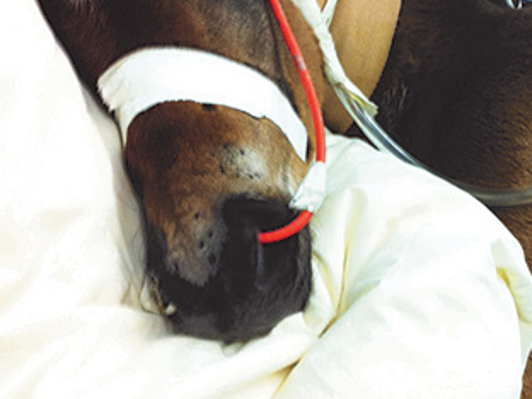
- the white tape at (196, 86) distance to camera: 31 in
